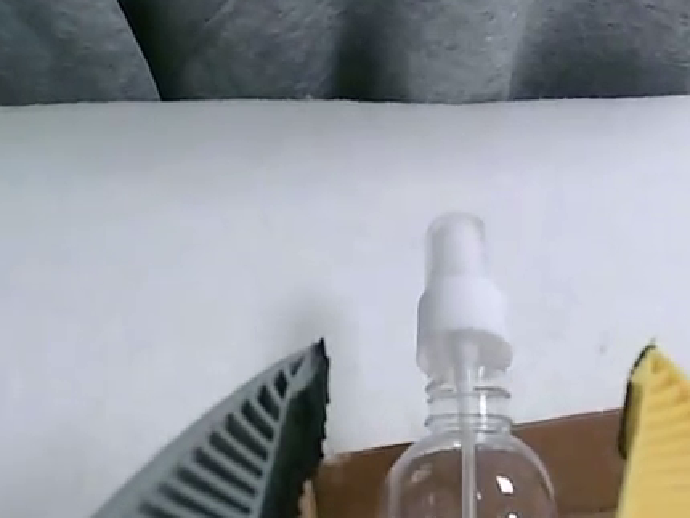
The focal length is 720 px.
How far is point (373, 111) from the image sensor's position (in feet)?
1.211

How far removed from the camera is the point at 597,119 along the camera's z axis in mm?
368

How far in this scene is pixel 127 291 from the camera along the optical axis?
0.910 ft

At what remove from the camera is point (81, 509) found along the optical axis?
0.712ft

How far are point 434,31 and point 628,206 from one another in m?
0.118

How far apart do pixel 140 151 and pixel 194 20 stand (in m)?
0.064

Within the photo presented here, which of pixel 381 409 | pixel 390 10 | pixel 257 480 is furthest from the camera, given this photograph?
pixel 390 10

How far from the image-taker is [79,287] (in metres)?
0.278

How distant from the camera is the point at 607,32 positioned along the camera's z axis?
1.105 ft

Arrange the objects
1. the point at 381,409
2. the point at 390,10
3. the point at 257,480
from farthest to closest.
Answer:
the point at 390,10 > the point at 381,409 > the point at 257,480

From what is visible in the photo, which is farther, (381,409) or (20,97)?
(20,97)

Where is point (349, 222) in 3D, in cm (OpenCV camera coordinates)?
(0.2, -1.6, 30.8)

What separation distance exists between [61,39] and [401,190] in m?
0.162

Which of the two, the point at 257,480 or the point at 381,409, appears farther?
the point at 381,409

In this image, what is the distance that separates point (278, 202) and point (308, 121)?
0.063 meters

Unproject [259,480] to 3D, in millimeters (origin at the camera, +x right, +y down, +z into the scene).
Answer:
(-12, 30, 100)

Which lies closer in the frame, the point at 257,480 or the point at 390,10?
the point at 257,480

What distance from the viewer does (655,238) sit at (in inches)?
12.07

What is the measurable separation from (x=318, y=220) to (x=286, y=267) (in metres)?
0.031

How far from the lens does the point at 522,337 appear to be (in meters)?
0.267

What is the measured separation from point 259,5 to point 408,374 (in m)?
0.175

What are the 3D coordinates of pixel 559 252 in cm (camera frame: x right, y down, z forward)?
(9.0, -0.3, 29.9)

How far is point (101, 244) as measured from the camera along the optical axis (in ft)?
0.969
